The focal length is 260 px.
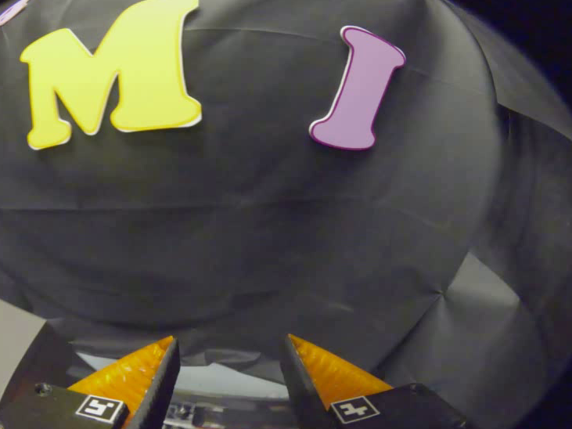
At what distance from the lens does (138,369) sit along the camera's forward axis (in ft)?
0.266

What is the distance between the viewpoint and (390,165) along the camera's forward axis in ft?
1.553

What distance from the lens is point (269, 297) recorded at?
2.036 feet

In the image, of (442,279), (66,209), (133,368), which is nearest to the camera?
(133,368)

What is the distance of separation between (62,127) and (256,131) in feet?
1.075

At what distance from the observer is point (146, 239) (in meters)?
0.460

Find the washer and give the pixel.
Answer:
(228,412)

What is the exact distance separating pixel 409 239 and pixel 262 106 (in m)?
0.422

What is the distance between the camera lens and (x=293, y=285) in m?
0.603

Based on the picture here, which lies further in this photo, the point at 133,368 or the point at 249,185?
the point at 249,185

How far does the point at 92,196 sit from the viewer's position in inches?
14.88

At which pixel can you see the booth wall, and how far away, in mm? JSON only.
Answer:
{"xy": [228, 232], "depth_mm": 492}

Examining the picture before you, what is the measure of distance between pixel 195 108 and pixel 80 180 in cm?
25.9

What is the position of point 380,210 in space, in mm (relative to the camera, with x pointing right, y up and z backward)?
(198, 15, -512)

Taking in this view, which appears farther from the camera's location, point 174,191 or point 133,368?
point 174,191

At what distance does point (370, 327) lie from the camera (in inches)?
24.02

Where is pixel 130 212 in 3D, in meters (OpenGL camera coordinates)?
(-0.287, 0.013, -0.417)

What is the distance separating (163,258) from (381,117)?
0.550m

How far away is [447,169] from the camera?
0.449 m
